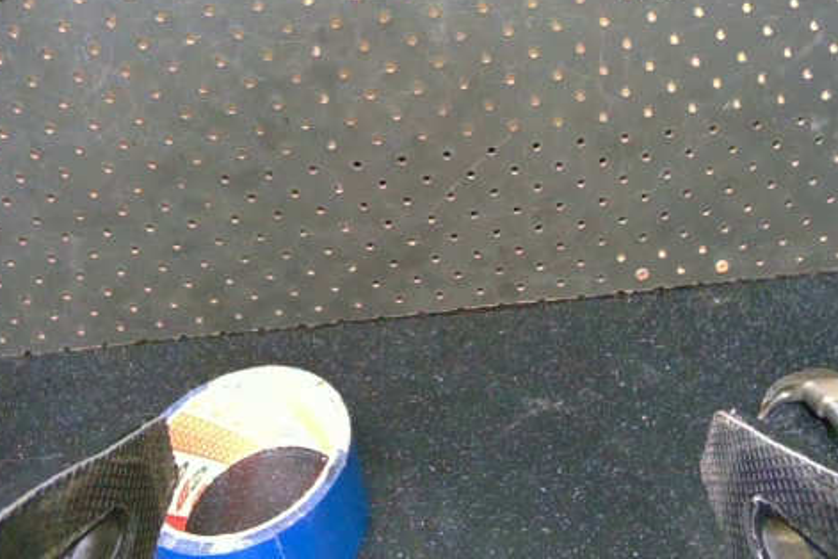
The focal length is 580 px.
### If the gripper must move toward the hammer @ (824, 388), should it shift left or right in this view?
right

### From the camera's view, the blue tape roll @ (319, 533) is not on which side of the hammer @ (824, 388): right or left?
right

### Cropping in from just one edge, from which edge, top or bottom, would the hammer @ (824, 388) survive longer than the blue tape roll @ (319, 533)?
bottom

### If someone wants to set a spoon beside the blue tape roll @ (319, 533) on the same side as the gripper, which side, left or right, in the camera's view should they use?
right

